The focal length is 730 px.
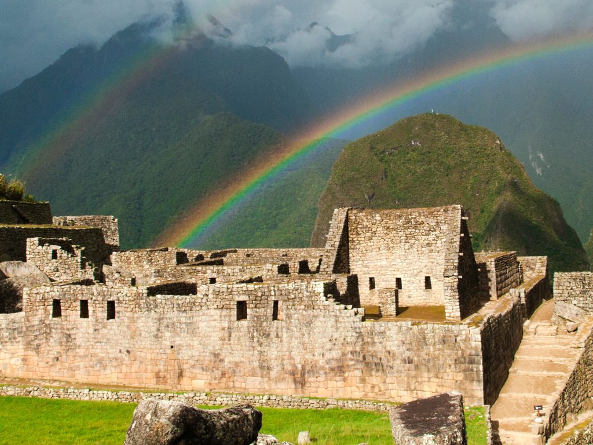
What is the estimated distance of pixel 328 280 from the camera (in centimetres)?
1592

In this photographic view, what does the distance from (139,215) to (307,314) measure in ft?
197

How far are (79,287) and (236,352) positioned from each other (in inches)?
159

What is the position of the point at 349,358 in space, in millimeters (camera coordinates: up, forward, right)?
(-2783, 14891, 1087)

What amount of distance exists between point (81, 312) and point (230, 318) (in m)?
3.70

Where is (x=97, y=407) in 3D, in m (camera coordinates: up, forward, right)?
(-3.75, 15.04, -4.04)

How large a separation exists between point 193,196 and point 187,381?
2336 inches

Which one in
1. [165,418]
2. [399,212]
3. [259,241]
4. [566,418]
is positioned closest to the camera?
[165,418]

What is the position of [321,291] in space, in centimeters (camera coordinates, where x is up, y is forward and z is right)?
(-140, 1496, 52)

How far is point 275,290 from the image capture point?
599 inches

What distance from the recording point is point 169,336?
1604 centimetres

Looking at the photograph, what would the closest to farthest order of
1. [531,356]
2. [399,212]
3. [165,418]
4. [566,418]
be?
1. [165,418]
2. [566,418]
3. [531,356]
4. [399,212]

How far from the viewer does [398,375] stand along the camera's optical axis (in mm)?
14579

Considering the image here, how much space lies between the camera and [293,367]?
15202 millimetres

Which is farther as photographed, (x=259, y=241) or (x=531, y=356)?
(x=259, y=241)

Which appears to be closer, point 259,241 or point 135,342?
point 135,342

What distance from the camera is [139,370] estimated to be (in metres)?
16.3

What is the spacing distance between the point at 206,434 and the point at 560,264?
66.4 m

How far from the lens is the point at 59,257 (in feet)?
67.3

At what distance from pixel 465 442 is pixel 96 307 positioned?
39.3 feet

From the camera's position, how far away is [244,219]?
7527 cm

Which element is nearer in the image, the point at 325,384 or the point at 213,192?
the point at 325,384

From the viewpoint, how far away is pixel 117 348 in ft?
54.2
